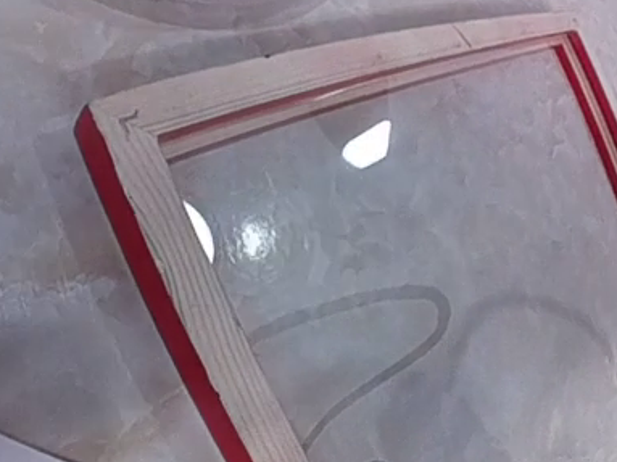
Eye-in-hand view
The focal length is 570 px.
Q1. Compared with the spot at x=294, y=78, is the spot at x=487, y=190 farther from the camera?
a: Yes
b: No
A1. a: Yes

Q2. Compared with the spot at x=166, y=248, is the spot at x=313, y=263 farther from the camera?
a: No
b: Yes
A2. b: Yes

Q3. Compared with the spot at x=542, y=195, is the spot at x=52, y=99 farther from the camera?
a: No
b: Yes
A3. a: No

